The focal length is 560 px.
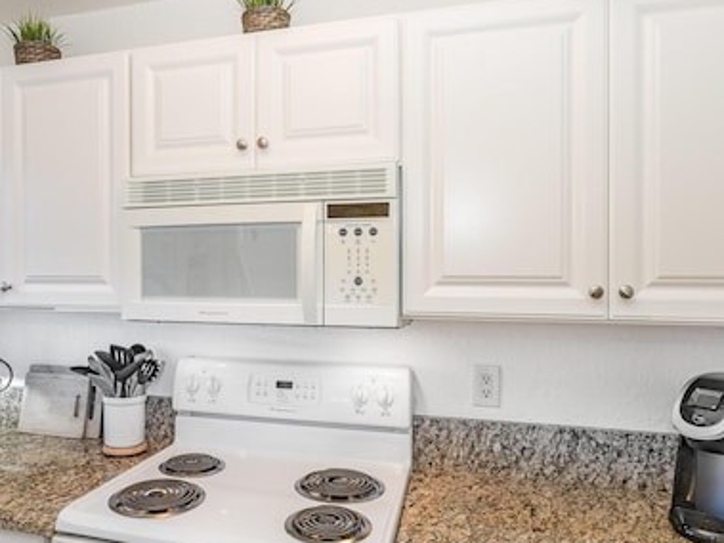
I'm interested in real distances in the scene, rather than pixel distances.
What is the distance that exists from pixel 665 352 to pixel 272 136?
4.14 ft

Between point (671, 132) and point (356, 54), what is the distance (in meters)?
0.77

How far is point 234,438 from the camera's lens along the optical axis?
1.81 meters

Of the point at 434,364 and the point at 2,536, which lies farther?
the point at 434,364

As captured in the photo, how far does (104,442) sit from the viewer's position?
1.81 m

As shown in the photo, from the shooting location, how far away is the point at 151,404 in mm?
1933

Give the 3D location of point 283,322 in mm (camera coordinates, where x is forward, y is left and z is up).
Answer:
(1502, 219, -138)

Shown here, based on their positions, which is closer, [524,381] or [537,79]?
[537,79]

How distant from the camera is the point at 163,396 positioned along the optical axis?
1949 millimetres

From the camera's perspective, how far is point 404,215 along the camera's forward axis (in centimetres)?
150

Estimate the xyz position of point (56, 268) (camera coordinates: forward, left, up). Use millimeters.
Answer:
(1677, 985, 9)

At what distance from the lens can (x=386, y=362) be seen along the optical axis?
1810 millimetres

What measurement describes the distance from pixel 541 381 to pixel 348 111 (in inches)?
38.3

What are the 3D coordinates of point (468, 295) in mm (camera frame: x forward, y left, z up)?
(1477, -263, -62)

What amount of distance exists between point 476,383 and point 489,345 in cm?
12

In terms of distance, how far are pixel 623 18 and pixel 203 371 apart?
1531 mm

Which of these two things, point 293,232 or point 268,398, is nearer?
point 293,232

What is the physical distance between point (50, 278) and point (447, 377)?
131 cm

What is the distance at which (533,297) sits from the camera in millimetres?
1446

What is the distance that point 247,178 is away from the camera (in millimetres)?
1538

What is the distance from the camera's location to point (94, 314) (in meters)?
2.02
